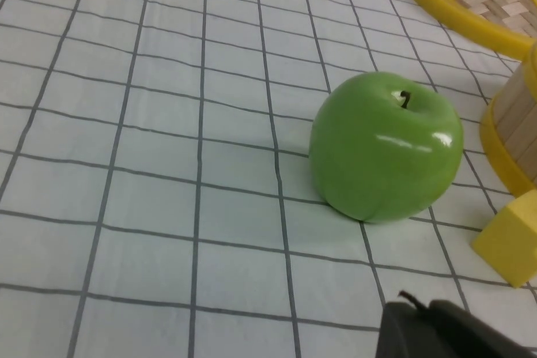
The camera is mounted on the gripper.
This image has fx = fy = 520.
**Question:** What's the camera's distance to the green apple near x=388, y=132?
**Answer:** 25.4 centimeters.

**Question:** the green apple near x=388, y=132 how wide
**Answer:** 7.7 centimeters.

